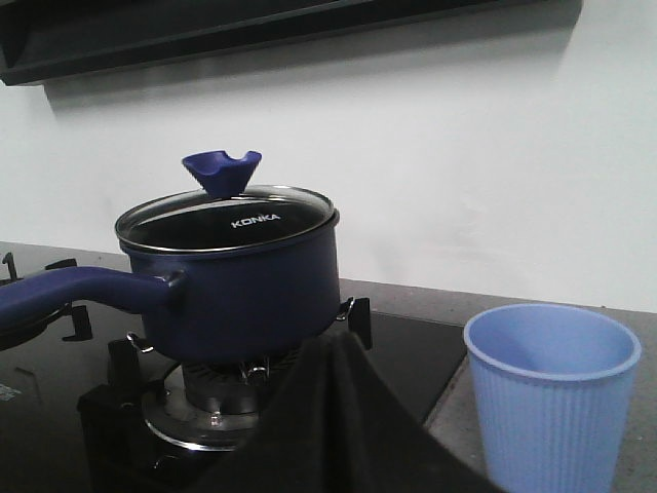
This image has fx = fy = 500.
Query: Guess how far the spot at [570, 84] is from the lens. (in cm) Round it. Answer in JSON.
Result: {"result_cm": 48}
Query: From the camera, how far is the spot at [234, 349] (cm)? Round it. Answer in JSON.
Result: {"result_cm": 34}
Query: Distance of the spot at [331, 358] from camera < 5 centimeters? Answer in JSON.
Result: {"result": false}
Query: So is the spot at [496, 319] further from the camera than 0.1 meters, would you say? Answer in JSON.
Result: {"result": true}
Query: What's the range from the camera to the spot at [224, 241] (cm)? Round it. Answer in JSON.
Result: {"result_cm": 33}
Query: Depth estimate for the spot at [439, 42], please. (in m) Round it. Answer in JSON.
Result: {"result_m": 0.53}
